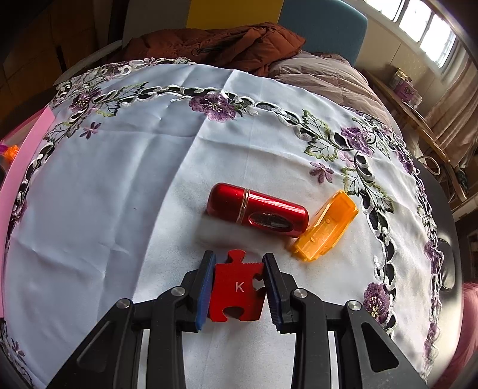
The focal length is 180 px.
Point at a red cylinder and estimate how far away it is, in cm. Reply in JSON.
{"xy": [236, 204], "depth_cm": 11.7}
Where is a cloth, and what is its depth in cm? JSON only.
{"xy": [110, 222], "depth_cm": 11.4}
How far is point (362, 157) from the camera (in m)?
0.200
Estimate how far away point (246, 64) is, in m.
0.369
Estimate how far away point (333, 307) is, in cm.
6.9
